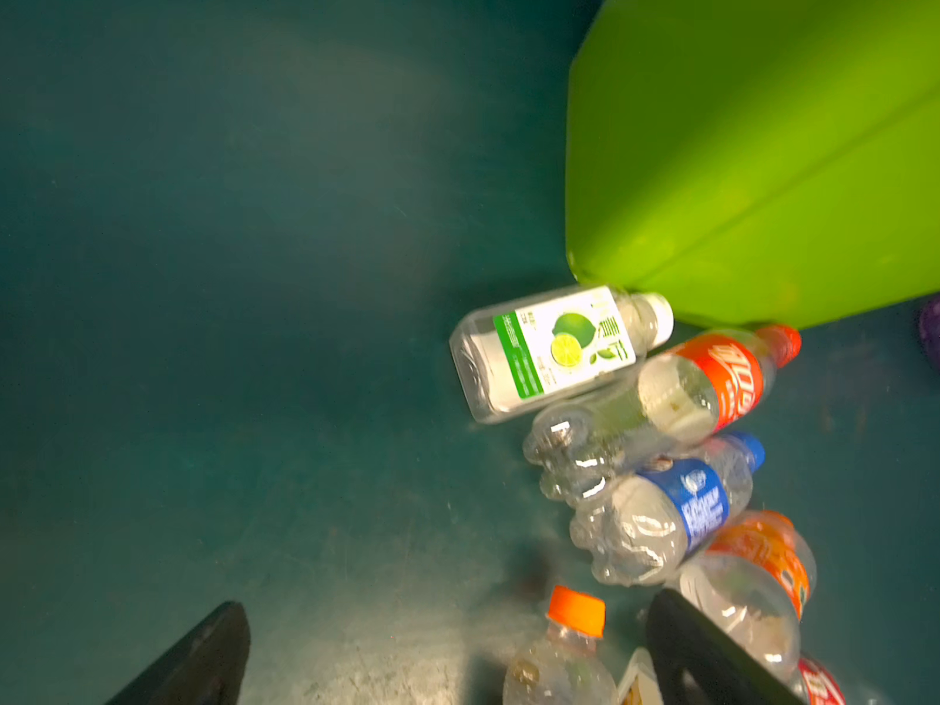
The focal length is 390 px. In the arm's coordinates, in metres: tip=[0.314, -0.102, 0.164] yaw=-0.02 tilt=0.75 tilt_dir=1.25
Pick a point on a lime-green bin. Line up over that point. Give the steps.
Lime-green bin: at (792, 138)
Going straight down, the gripper lands at: (370, 535)
Offset right in the picture ≈ 0.159 m
Offset up in the picture ≈ 0.164 m
Picture right, in the arm's axes = (cos(yaw), sin(yaw)) = (cos(-0.02), sin(-0.02)) = (1.000, -0.020)
Picture up, in the arm's axes = (-sin(yaw), cos(yaw)) = (0.020, 1.000)
Move = offset right × picture right + offset up × picture up = 0.159 × (1.000, -0.020) + 0.164 × (0.020, 1.000) = (0.162, 0.161) m
New position = tip + move = (0.314, -0.102) + (0.162, 0.161) = (0.476, 0.059) m
Length of the move = √(0.162² + 0.161²) = 0.228 m
Lined up before the move (within 0.02 m)? 0.228 ≥ 0.02, so no
